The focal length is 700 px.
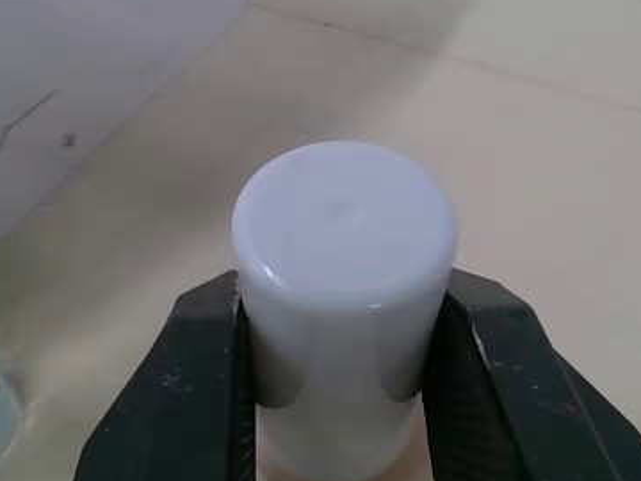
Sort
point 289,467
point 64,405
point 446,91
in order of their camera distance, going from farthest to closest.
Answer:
point 446,91 → point 64,405 → point 289,467

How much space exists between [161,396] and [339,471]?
3.9cm

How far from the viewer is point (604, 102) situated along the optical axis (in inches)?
10.17

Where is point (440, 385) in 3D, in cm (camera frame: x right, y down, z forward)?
(1.4, 1.7, 8.5)

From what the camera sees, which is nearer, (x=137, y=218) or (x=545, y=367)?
(x=545, y=367)

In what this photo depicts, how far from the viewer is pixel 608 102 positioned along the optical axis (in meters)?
0.258

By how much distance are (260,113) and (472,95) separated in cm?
7.8

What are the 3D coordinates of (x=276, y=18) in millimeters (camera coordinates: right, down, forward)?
(-19, -93, 290)

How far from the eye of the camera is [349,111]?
0.254 m

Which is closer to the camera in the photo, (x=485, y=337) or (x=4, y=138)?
(x=485, y=337)

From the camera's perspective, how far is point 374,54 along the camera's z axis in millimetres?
276

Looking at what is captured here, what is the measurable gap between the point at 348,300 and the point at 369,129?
183mm

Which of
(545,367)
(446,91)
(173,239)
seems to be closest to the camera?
(545,367)

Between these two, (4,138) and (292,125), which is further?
(292,125)

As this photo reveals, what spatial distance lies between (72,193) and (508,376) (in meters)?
0.188

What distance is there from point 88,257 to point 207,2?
0.110 meters

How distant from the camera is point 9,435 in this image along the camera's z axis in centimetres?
16.5

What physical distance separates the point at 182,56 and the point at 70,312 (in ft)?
0.360

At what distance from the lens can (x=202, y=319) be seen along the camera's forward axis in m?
0.078

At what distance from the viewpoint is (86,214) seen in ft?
0.721

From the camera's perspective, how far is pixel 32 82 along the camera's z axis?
195mm

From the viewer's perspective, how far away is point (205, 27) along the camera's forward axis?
262 mm

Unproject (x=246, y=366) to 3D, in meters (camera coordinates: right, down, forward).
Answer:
(-0.008, 0.014, 0.077)
